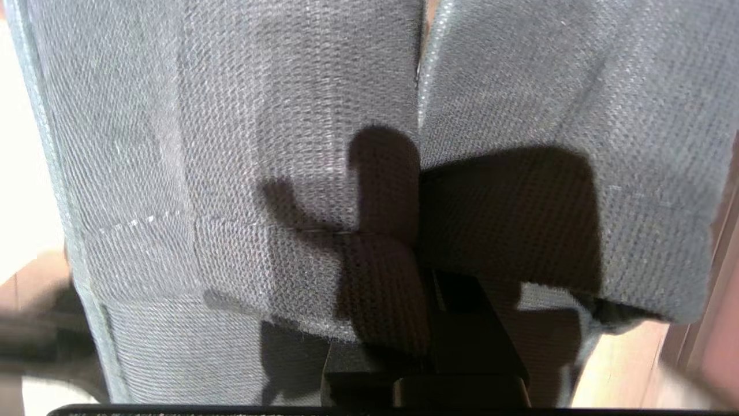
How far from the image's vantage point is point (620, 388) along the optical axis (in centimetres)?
48.7

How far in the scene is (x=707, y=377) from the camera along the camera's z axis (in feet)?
1.420

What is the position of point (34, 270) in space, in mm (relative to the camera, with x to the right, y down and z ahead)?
(-470, 87, 512)

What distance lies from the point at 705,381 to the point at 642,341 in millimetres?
66

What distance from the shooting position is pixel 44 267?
510mm

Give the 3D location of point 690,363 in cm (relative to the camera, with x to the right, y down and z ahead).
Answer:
(38.7, 19.0, 45.1)

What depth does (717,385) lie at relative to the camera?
0.421 m

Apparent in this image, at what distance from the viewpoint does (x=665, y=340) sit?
1.553 ft

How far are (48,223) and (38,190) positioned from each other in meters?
0.045

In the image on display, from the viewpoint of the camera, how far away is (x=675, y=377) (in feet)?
1.515

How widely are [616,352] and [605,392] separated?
5.8cm

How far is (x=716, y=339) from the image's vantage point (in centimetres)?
43.1

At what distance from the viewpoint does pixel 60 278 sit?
0.512 m

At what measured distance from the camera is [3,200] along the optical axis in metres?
0.498

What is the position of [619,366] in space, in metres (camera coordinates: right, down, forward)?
(0.321, 0.205, 0.481)
